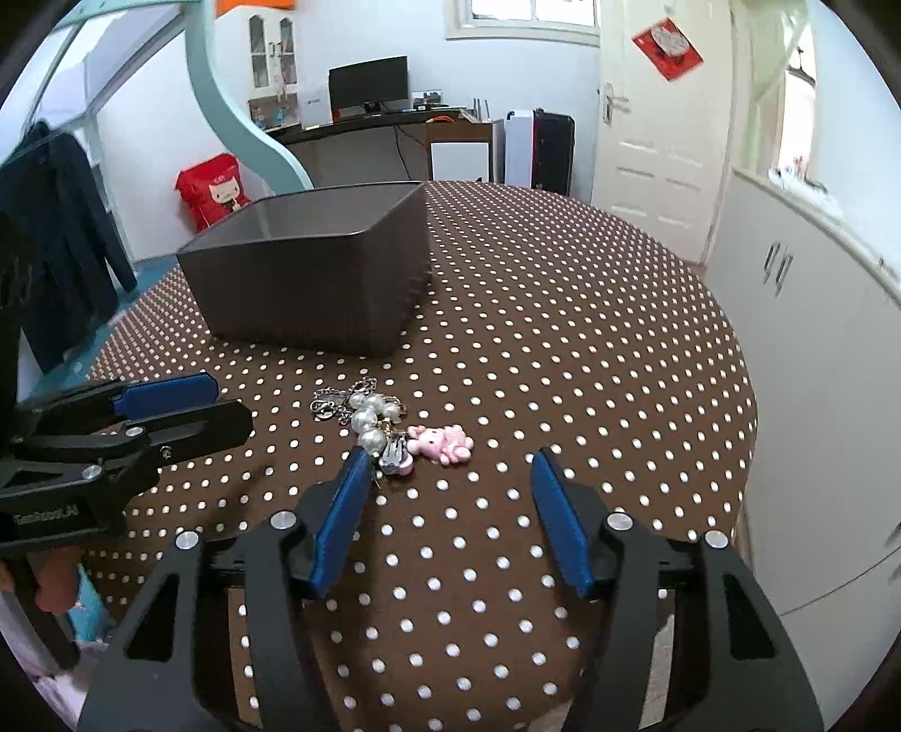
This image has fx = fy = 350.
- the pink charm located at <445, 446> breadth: 1.5 centimetres
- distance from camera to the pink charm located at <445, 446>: 13.5 centimetres
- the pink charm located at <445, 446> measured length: 2.7 centimetres
